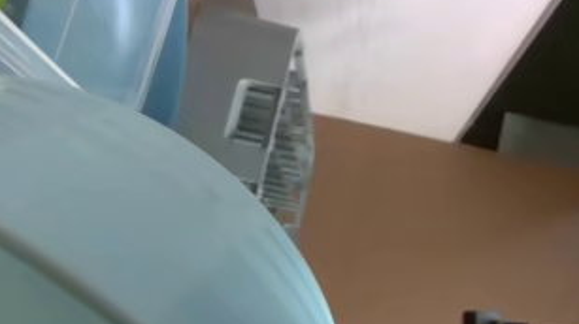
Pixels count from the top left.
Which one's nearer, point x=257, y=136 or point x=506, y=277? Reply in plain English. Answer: Going with point x=257, y=136.
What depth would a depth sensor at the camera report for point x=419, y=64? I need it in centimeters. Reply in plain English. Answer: Estimated at 90.1 cm.
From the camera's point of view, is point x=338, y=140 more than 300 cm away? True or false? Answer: false
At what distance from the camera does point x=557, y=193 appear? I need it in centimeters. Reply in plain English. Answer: About 115.6 cm.
